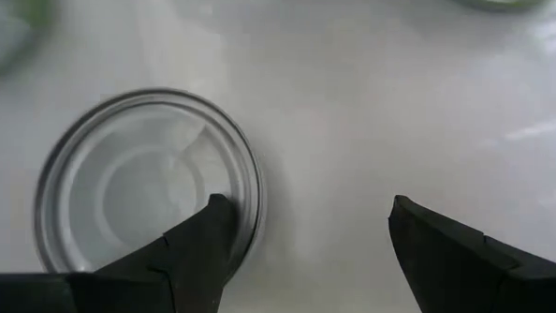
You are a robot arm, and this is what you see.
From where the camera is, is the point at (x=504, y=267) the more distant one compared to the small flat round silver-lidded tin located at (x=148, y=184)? No.
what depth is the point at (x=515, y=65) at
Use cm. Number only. 13.7
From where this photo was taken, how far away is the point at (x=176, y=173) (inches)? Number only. 5.0
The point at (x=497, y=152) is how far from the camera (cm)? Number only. 13.1
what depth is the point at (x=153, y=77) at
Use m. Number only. 0.137
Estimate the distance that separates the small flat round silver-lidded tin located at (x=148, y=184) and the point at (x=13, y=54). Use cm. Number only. 8.8
